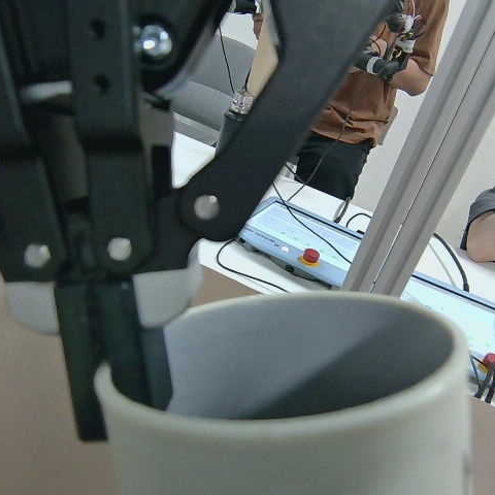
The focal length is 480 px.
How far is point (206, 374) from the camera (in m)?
0.143
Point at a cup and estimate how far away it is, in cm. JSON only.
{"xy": [311, 392], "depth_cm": 15.2}
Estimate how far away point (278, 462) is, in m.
0.079
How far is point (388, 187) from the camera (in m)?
0.472
